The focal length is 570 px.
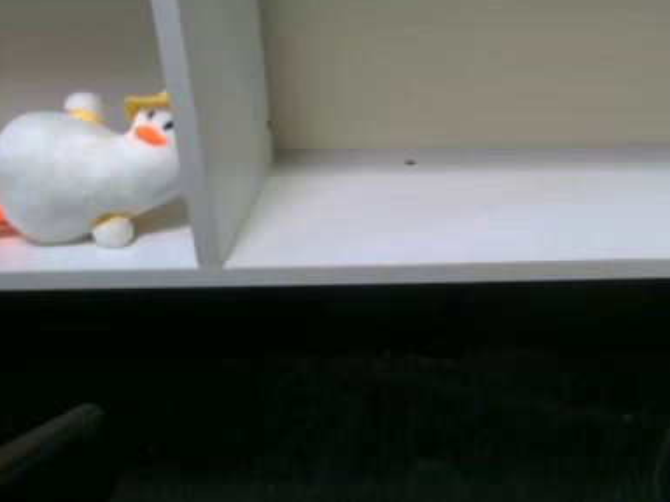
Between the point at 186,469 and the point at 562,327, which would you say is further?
the point at 562,327

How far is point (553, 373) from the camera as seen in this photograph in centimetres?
35.8

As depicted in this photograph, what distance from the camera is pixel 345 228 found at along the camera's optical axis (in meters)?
0.354

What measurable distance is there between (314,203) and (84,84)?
197 mm

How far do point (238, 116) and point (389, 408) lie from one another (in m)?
0.203

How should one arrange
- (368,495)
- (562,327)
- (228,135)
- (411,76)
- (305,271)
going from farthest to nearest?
(411,76), (562,327), (228,135), (305,271), (368,495)

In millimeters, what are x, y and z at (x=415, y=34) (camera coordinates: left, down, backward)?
(-61, -163, -425)

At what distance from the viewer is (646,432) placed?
1.014 ft

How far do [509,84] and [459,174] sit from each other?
0.286ft

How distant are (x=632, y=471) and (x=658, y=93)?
0.297 metres

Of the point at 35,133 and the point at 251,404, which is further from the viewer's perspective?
the point at 251,404

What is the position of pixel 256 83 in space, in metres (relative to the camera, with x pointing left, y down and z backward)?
(0.055, -0.120, -0.414)

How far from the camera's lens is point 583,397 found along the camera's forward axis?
337 millimetres

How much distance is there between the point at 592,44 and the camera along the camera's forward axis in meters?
0.417

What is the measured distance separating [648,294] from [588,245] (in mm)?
149

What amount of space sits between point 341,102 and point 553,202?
185 mm

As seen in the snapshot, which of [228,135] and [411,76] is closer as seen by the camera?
[228,135]

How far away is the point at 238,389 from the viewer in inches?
14.65

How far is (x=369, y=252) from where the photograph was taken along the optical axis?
0.325 metres

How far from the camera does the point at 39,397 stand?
1.247 feet

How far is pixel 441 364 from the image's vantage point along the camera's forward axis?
0.374 meters

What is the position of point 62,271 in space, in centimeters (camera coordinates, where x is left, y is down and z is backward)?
(15.0, 1.1, -33.2)

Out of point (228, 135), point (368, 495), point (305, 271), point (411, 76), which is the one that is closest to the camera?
point (368, 495)
